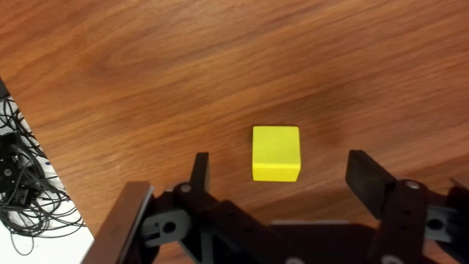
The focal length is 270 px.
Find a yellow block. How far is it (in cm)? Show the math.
Location: (276, 139)
Edges: (276, 126), (276, 181)
Apparent size = 181 − 126 = 55 px
Real size ≈ 3.8 cm
Depth = focal length × real size / apparent size = 270 × 3.8 / 55 = 18.7 cm
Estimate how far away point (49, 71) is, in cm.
19.2
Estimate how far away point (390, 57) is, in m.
0.165
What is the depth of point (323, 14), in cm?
16.2
